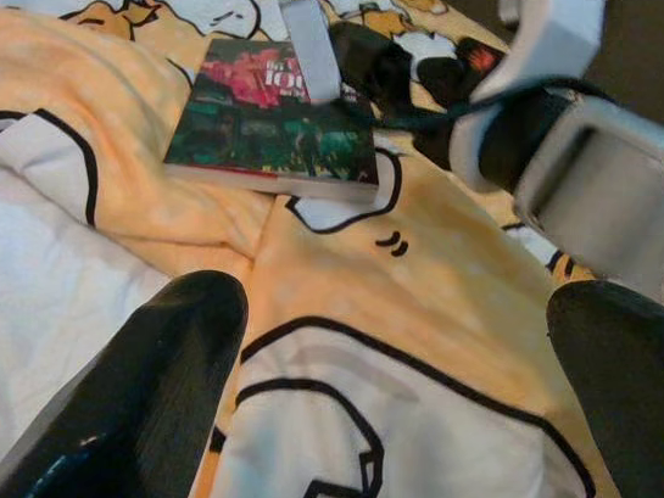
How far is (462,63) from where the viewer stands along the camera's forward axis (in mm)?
234

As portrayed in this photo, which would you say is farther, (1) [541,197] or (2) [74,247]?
(2) [74,247]

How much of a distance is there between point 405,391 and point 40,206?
23.1 cm

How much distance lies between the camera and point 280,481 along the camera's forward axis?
216 millimetres

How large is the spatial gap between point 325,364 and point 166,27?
36.6 cm

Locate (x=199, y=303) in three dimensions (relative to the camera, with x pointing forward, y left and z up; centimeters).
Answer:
(8.2, 2.2, -0.9)

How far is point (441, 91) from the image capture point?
236 mm

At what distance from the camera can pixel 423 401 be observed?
249mm

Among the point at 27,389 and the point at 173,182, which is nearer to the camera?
the point at 27,389

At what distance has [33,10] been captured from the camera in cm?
41.0

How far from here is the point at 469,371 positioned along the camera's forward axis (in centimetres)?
25.7

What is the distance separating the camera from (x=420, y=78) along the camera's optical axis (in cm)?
24.8

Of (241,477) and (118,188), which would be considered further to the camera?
(118,188)

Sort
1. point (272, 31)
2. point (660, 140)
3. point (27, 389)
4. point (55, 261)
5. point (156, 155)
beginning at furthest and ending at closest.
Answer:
point (272, 31), point (156, 155), point (55, 261), point (27, 389), point (660, 140)

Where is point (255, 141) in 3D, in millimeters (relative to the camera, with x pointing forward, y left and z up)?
(346, 53, 74)

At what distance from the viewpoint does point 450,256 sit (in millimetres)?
308

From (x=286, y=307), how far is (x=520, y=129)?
5.55 inches

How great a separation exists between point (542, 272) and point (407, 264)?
9.8 centimetres

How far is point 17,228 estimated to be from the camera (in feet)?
0.919

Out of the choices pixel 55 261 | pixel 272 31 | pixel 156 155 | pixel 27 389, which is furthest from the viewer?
pixel 272 31

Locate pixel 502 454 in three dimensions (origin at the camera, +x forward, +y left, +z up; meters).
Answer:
(0.249, -0.088, -0.106)

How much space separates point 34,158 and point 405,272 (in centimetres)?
22.3

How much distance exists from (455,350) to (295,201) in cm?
13.5
